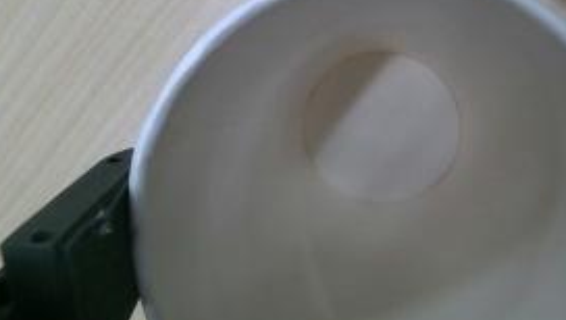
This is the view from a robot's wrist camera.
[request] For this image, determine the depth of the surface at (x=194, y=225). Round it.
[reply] I'd estimate 9 centimetres.
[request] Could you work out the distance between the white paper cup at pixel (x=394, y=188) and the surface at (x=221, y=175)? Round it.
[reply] About 9 centimetres apart.
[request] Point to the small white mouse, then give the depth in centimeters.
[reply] I don't see any small white mouse in this image.
